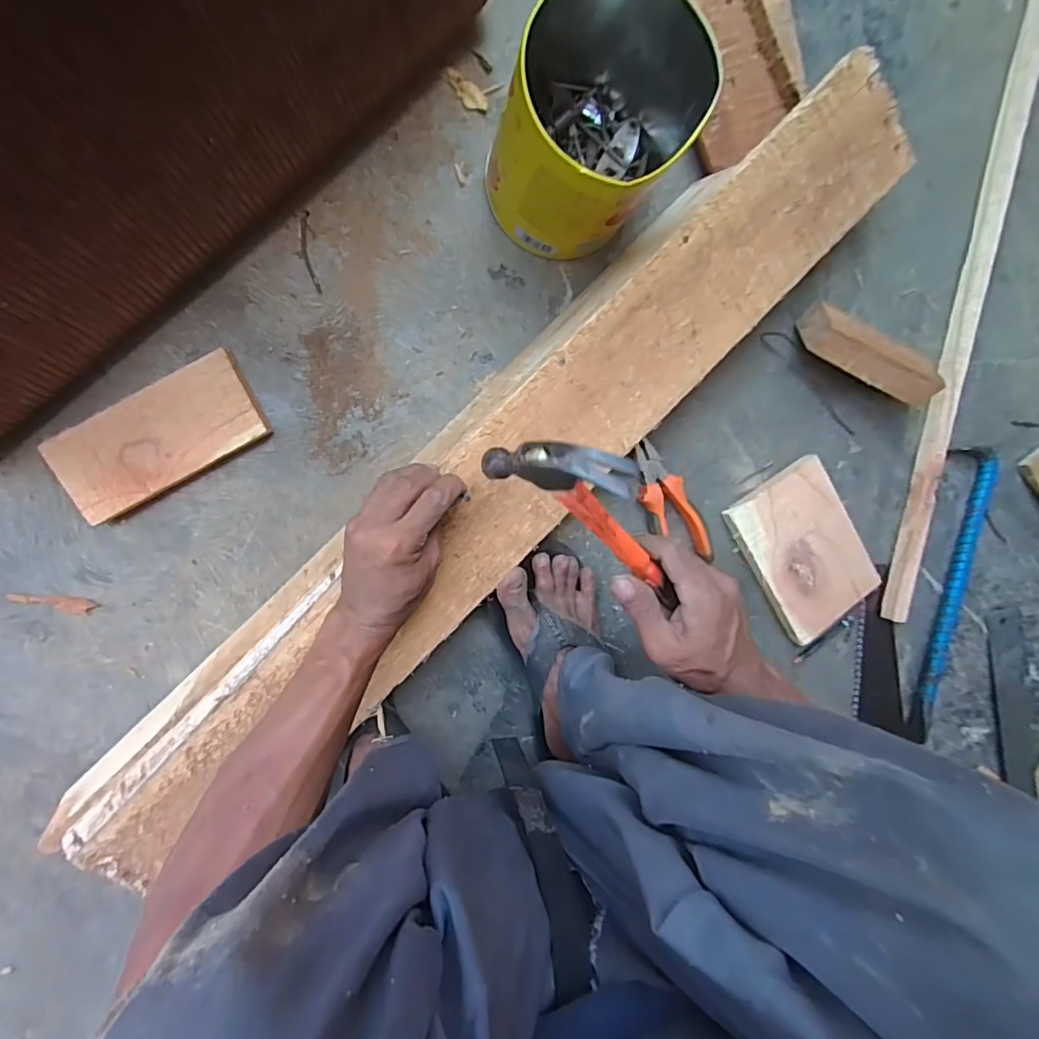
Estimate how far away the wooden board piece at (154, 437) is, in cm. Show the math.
Edges: (62, 489), (250, 389)
True size across the line of sight ≈ 19.9 cm
Apparent size = sqrt((250 - 62)^2 + (489 - 389)^2) = 213 px
Focal length ≈ 530 px
Distance from the camera = focal length * true size / apparent size = 530 * 19.9 / 213 = 49.5 cm
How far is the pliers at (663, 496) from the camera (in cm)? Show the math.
Edges: (646, 438), (707, 562)
True size across the line of sight ≈ 14.8 cm
Apparent size = sqrt((707 - 646)^2 + (562 - 438)^2) = 138 px
Distance from the camera = focal length * true size / apparent size = 530 * 14.8 / 138 = 56.8 cm
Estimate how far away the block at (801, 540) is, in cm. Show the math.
Edges: (766, 480), (842, 618)
True size across the line of sight ≈ 17.8 cm
Apparent size = sqrt((842 - 766)^2 + (618 - 480)^2) = 158 px
Distance from the camera = focal length * true size / apparent size = 530 * 17.8 / 158 = 59.7 cm
